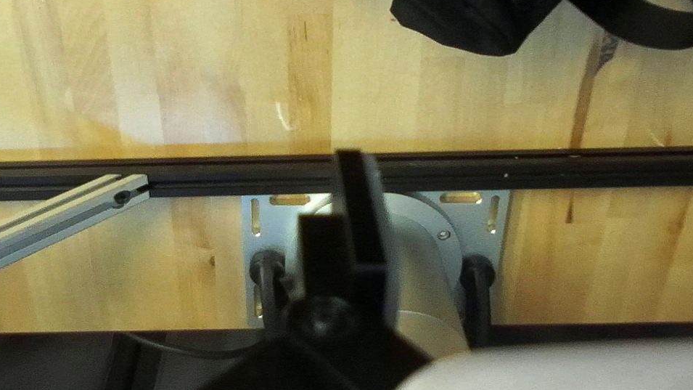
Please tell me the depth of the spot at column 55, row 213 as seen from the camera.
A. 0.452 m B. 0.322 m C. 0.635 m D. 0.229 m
A
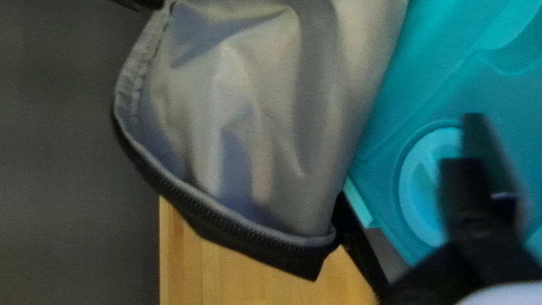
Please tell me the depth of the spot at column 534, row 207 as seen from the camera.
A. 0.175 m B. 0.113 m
A
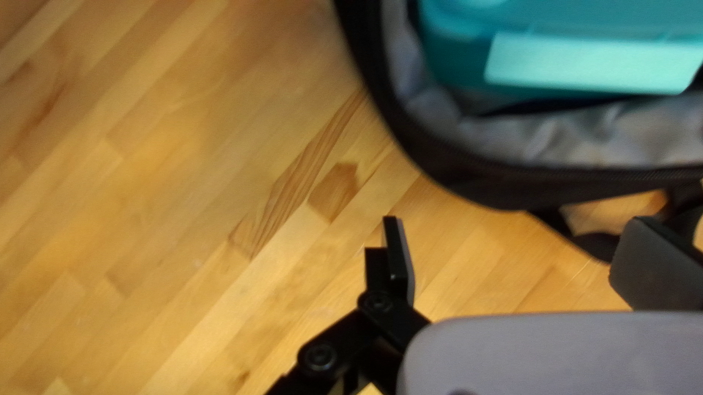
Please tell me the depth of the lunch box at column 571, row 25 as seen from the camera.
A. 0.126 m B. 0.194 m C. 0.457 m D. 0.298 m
B
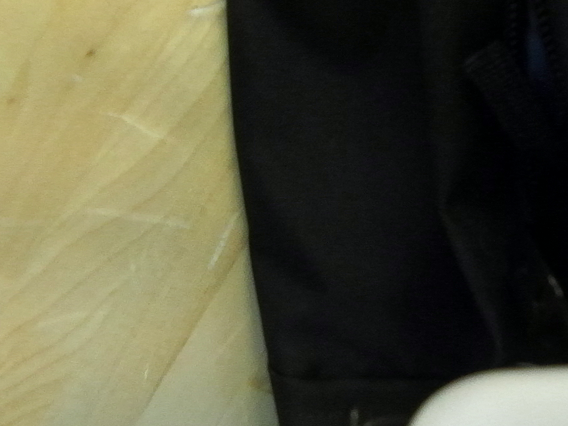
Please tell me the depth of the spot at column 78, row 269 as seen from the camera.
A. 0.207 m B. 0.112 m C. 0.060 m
A
